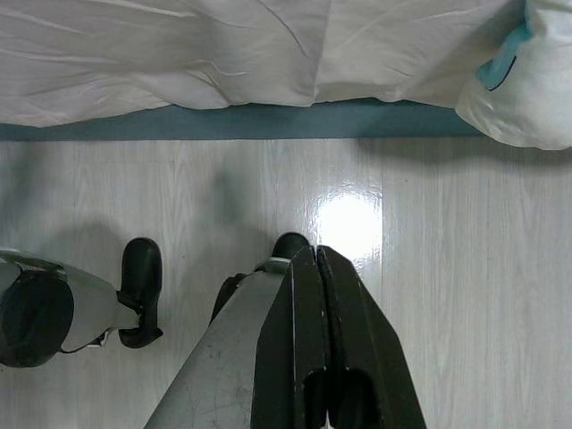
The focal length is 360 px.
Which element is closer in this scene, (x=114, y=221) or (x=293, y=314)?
(x=293, y=314)

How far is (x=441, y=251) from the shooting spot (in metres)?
0.643

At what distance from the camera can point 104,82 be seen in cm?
39.0

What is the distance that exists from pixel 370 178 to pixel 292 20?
0.415 meters

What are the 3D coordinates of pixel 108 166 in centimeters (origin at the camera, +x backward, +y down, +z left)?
(-65.5, -8.2, 33.1)

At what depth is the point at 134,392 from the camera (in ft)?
2.161

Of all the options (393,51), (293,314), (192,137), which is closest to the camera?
(293,314)

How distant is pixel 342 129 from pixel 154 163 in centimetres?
34.3

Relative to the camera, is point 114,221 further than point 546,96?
Yes

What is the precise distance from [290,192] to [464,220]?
0.312 metres

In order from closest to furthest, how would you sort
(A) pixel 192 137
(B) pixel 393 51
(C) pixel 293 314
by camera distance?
(C) pixel 293 314, (B) pixel 393 51, (A) pixel 192 137

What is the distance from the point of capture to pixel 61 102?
41.9 centimetres

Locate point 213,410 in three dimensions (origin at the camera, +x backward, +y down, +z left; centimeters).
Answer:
(-12.1, 6.7, 2.6)

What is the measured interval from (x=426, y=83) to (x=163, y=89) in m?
0.292

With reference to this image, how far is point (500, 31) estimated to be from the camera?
267 mm

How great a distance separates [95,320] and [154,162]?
1.050 ft

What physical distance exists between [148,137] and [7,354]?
407 millimetres

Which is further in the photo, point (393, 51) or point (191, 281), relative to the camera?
point (191, 281)

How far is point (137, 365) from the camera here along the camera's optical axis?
657mm

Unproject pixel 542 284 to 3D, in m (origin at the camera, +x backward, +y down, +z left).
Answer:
(-0.644, 0.131, -0.451)

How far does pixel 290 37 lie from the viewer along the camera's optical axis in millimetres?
271

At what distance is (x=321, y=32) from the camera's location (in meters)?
0.261

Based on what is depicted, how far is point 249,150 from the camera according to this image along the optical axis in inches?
25.33
